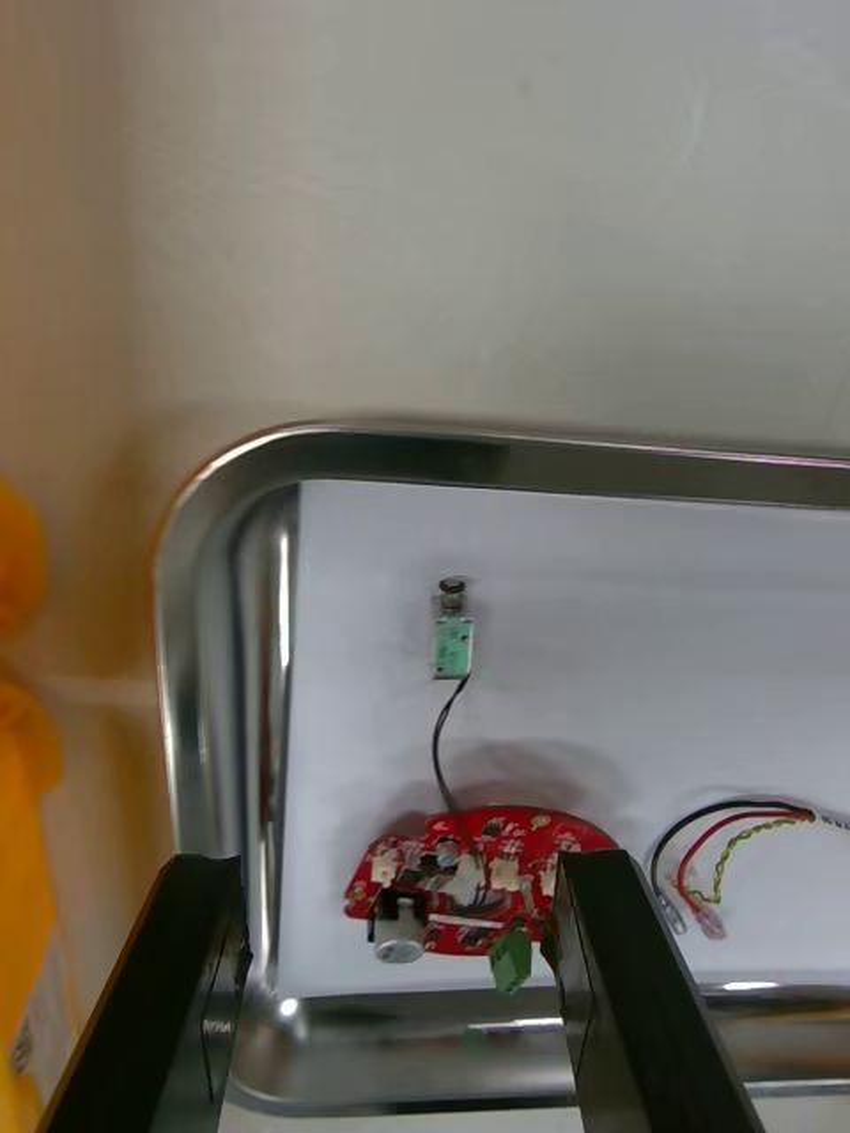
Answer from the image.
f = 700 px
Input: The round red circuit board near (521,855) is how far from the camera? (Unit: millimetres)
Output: 219 mm
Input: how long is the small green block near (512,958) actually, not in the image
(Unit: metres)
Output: 0.021 m
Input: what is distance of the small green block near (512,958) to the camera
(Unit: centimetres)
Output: 24.1 cm
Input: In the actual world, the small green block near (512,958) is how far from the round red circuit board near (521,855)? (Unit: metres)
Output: 0.050 m
